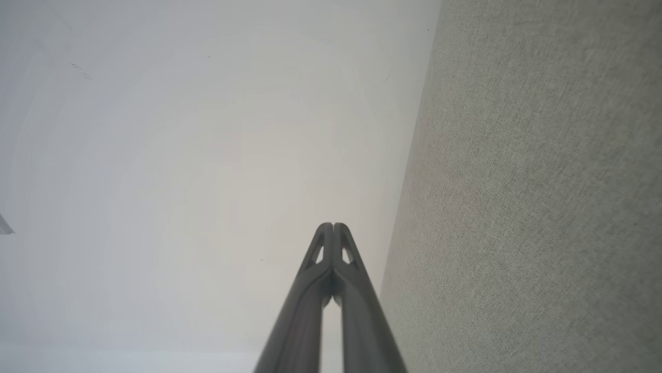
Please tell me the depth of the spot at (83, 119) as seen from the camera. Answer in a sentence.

The z-distance from the camera to the spot at (83, 119) is 425 mm.

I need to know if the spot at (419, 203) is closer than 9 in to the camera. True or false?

false

